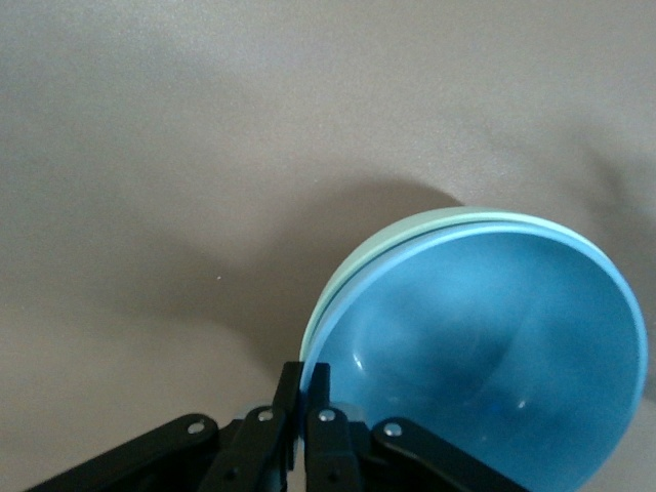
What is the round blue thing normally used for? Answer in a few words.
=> Holding or serving food
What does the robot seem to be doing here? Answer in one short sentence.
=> It seems to be gripping stacked bowls by their rims.
Which is nearer to the camera, would you say: the spot at pixel [462, 466] or the spot at pixel [490, 418]?
=> the spot at pixel [462, 466]
Find the depth of the blue bowl at [492, 359]. I need it in centimetres.
=> approximately 19.6 centimetres
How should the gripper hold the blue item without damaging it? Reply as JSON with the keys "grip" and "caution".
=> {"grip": "pinch the rim gently between the two fingers", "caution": "avoid squeezing hard or tilting it suddenly"}
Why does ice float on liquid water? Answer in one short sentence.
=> Ice floats because it is less dense than liquid water.
What is the distance between the spot at pixel [624, 24] and the blue bowl at [492, 359], measured point to point? I need it in centimetres.
=> approximately 16.8 centimetres
